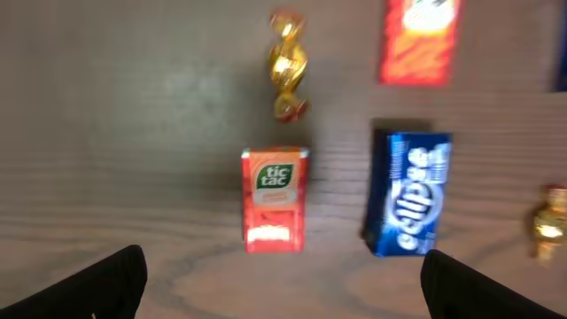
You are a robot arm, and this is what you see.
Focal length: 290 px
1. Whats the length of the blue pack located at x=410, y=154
7.2 centimetres
